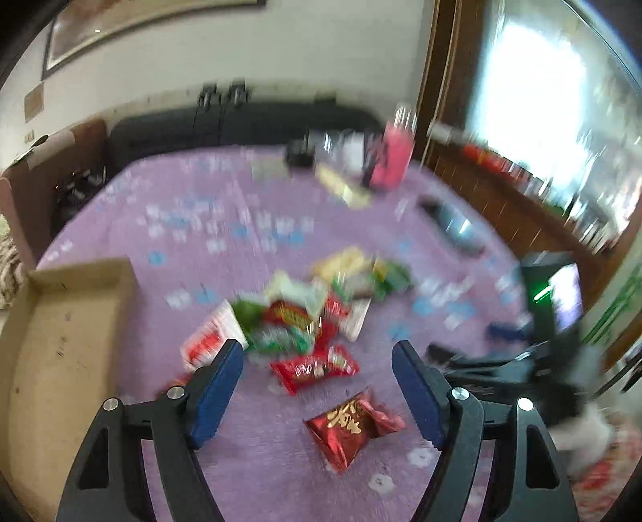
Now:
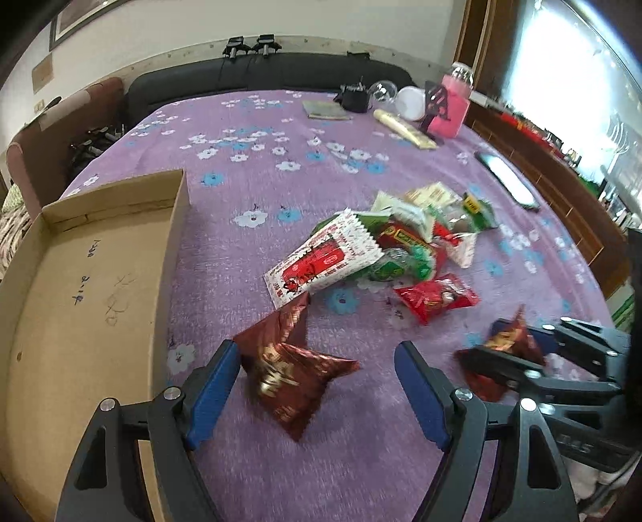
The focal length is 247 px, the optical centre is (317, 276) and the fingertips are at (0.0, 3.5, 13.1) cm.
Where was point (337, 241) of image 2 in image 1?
[217, 328]
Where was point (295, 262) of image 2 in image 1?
[193, 342]
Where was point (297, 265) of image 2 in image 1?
[194, 345]
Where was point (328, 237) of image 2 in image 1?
[212, 325]
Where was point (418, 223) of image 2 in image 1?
[304, 302]
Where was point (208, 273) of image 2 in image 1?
[145, 344]
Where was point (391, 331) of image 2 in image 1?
[270, 396]
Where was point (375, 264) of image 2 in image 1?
[256, 344]
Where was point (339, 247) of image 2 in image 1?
[218, 334]
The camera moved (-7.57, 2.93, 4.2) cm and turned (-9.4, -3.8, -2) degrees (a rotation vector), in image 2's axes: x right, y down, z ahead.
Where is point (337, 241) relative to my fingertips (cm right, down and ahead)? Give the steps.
Match in image 1: (217, 328)
Lens distortion: too large to triangulate
Depth by eye ≈ 14.3 cm
Right of the camera = (x - centre x) × depth / focal length = (337 - 317) × 14.3 / 247 = 1.2 cm
Down from the camera = (y - centre y) × depth / focal length = (241 - 276) × 14.3 / 247 = -2.0 cm
Offset = (right, down, depth) - fingertips = (1.2, -2.0, 14.3) - (0.0, 3.5, 13.1) = (1.2, -5.5, 1.2) cm
Would closing now pinch that exact spot? no
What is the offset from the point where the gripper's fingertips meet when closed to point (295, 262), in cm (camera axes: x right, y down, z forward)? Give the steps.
Match in image 1: (193, 342)
Lens distortion: too large to triangulate
Depth by eye ≈ 14.8 cm
Right of the camera = (x - centre x) × depth / focal length = (295 - 317) × 14.8 / 247 = -1.3 cm
Down from the camera = (y - centre y) × depth / focal length = (262 - 276) × 14.8 / 247 = -0.8 cm
Offset = (right, down, depth) - fingertips = (-1.3, -0.8, 14.8) - (0.0, 3.5, 13.1) = (-1.3, -4.3, 1.7) cm
Would closing now pinch that exact spot? no
